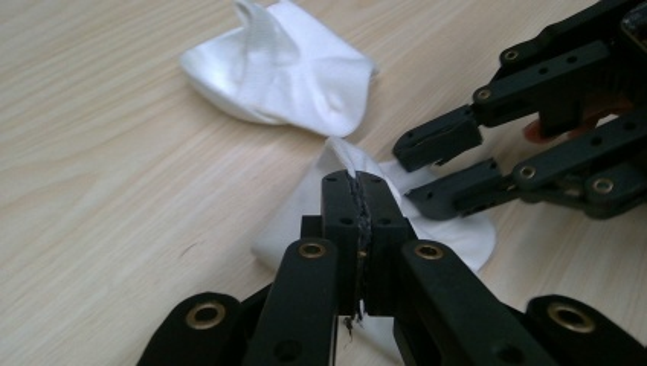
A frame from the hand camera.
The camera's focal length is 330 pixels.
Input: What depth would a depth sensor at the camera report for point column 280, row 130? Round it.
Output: The depth is 18cm.
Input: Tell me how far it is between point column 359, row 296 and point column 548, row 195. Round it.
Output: Roughly 9cm in a straight line.
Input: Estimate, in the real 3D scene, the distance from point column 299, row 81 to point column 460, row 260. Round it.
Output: Estimated: 15cm.
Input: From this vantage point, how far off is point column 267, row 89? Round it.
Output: It's 17cm away.
